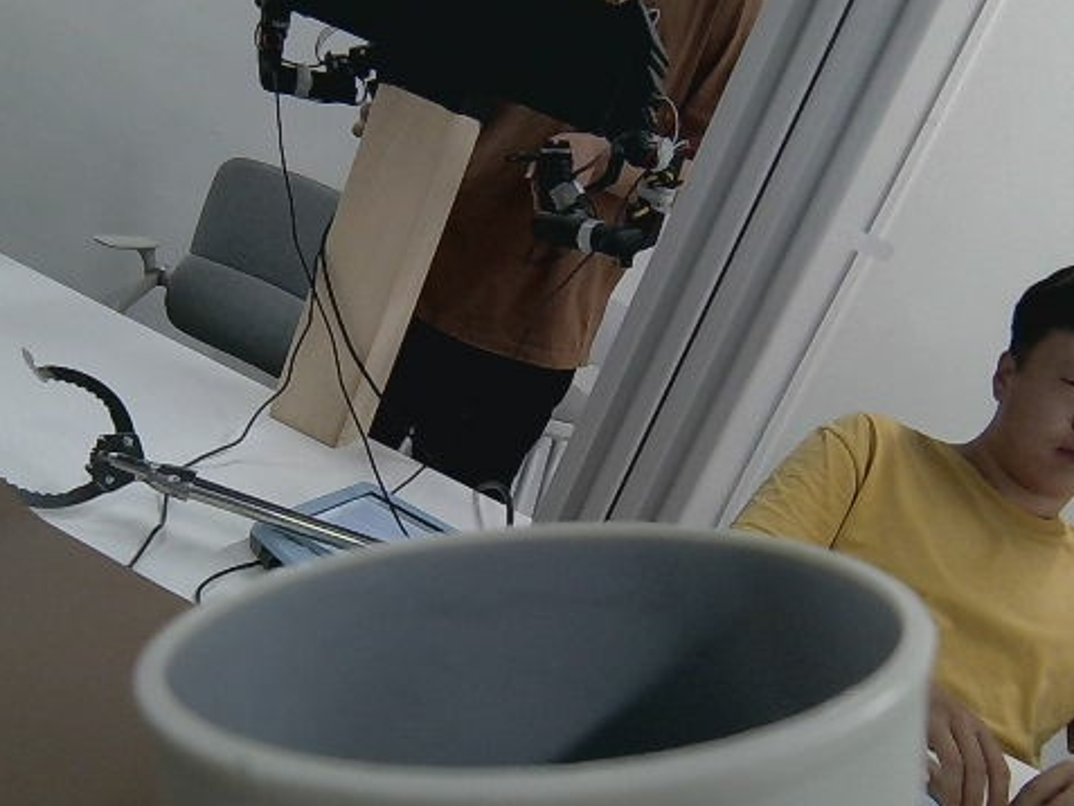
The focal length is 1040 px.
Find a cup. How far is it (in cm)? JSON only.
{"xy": [559, 773], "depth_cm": 8.2}
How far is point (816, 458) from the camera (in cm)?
131.5
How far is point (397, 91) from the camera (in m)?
1.11
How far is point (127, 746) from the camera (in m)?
0.46
